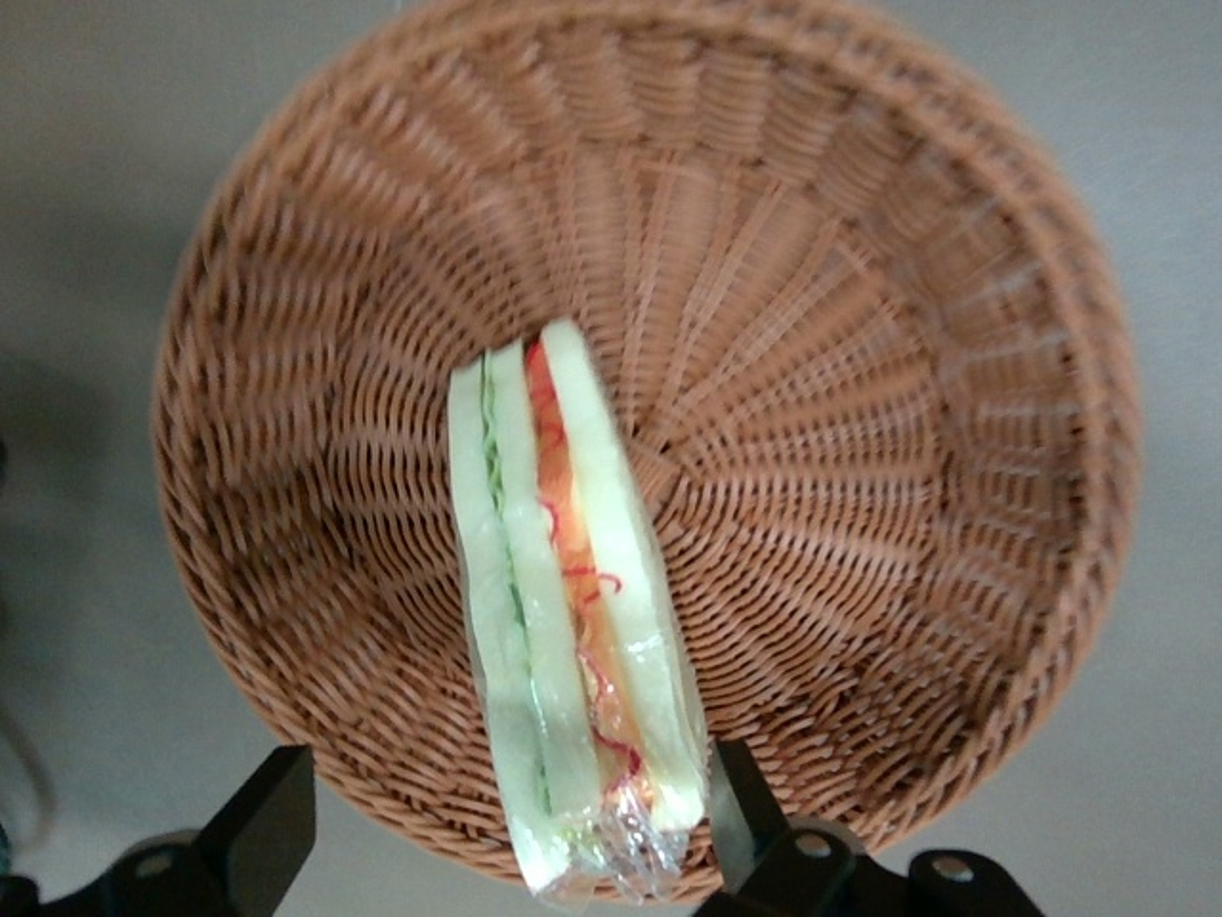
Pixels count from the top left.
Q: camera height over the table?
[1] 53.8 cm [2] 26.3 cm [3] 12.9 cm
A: 2
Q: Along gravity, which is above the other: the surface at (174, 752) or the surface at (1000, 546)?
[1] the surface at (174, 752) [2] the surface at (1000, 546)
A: 2
